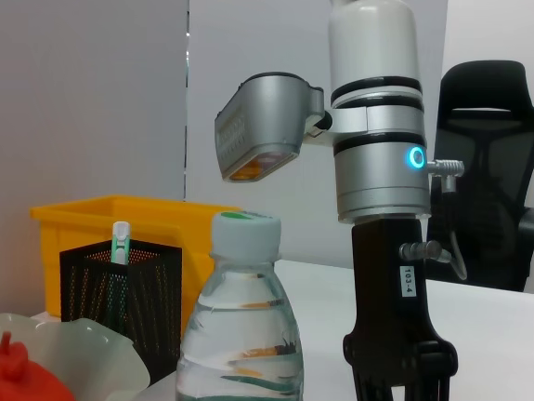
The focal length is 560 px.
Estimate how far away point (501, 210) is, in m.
2.142
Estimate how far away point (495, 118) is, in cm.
217.7
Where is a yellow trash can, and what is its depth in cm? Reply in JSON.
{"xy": [89, 225], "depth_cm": 56.8}
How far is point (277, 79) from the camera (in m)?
0.317
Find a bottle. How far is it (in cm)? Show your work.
Position in the image: (242, 355)
Opposite edges: (188, 320), (295, 320)
Size in pixels = 295 − 188 = 107 px
Actual size ≈ 4.9 cm
Depth = focal length × actual size / size in pixels = 560 × 4.9 / 107 = 25.6 cm
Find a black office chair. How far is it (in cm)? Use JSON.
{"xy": [488, 169], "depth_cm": 217.7}
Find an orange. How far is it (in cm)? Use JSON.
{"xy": [15, 397], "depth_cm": 33.4}
